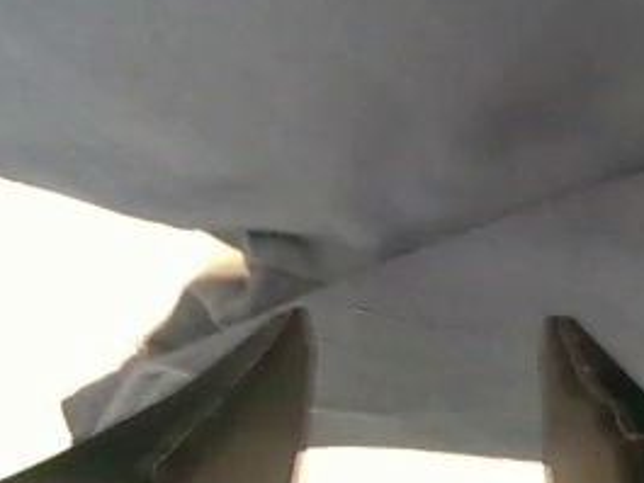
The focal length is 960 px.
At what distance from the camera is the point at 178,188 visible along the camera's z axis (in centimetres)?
21.6

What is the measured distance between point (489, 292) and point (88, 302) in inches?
4.81

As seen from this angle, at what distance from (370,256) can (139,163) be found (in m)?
0.06

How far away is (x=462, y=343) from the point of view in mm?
189

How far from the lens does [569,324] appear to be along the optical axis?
136 millimetres

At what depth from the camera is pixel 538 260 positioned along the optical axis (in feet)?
0.61

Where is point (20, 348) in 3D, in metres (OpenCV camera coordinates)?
(-0.084, 0.030, 0.286)

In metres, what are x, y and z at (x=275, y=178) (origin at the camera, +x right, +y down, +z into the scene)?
(-0.009, -0.013, 0.205)

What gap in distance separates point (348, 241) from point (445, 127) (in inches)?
1.32

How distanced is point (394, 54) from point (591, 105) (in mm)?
40

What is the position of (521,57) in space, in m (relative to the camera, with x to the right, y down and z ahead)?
(0.037, -0.035, 0.175)

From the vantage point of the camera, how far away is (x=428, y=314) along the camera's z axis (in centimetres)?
18.9

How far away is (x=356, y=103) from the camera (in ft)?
0.63

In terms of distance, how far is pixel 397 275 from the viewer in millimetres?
190

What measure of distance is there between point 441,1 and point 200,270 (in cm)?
9.8

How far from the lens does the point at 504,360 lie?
0.617 ft

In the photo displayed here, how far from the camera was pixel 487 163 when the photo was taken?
18.8 centimetres
